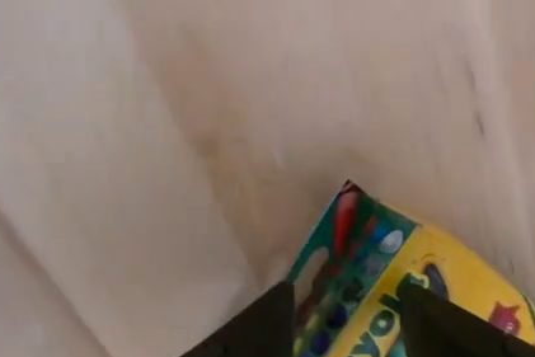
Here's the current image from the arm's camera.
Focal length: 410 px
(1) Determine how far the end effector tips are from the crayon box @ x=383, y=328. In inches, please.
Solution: I'd put it at 0.7 inches.
